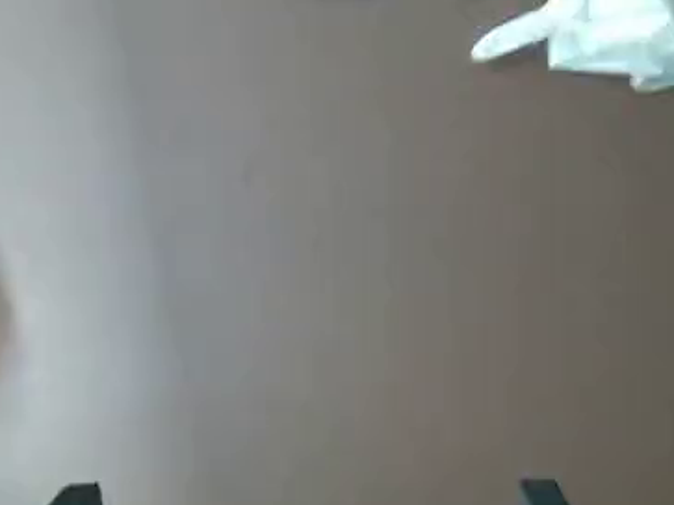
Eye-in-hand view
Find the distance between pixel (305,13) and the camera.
51.6 centimeters

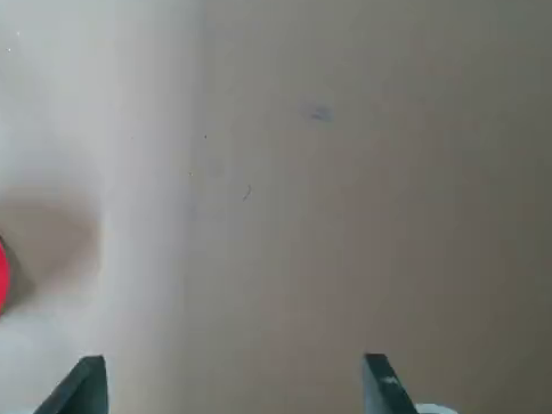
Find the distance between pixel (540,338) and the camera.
65.0 centimeters

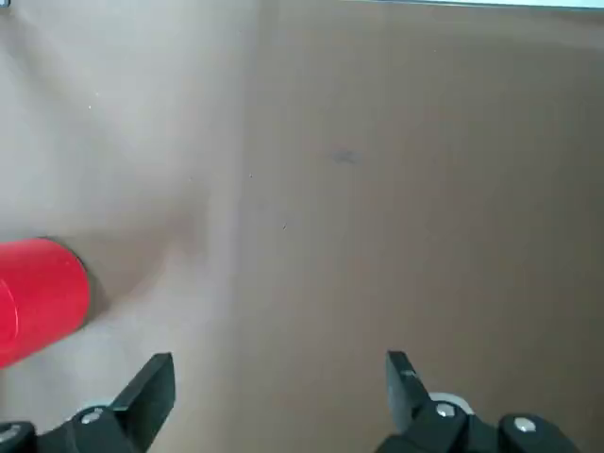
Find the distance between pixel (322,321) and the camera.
64.1 centimeters

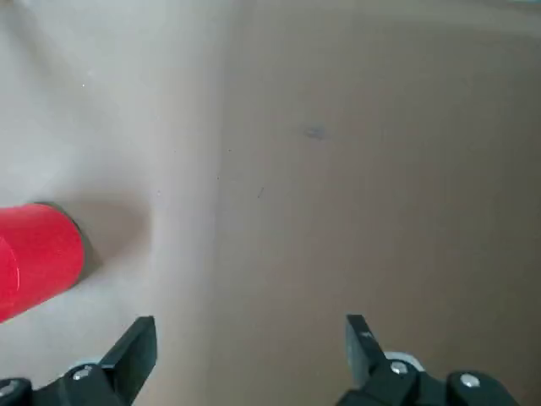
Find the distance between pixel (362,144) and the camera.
61.5 centimeters

